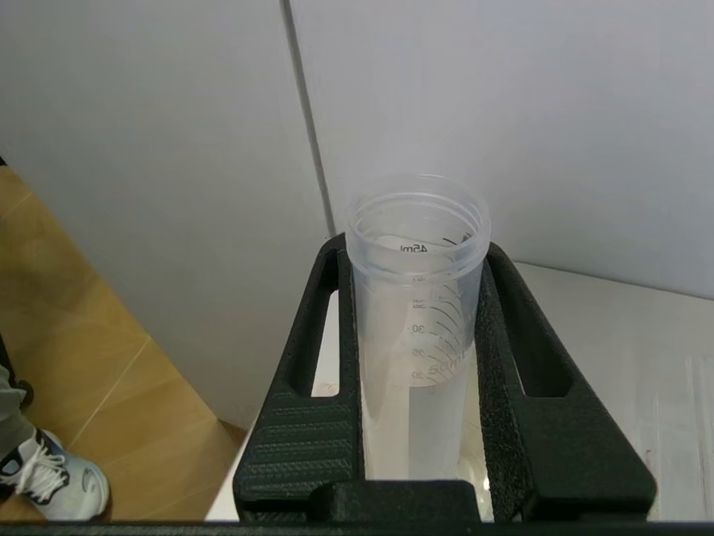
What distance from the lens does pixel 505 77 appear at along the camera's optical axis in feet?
0.84

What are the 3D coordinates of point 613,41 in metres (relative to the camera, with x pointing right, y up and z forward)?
(0.122, 0.108, 0.223)

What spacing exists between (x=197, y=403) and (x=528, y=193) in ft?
3.62

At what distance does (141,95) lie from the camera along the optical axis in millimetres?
412

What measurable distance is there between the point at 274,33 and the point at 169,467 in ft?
3.57

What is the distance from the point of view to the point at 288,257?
506 millimetres

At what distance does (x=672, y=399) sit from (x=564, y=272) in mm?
108

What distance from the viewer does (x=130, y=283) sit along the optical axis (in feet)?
2.50

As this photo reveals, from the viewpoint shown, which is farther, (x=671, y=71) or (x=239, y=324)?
(x=239, y=324)

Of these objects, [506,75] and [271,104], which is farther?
[271,104]

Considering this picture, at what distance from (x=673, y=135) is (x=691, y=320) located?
12.2 centimetres

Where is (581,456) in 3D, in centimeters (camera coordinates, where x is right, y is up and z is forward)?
(3.2, -2.7, 6.7)

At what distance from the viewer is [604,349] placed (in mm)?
291

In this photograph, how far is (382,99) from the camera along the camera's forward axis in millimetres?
300

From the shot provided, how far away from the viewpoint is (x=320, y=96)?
0.32 meters

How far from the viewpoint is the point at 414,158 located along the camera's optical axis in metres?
0.32

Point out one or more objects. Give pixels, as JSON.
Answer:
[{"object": "empty test tube", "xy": [416, 297]}]

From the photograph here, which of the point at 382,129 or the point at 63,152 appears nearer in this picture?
the point at 382,129
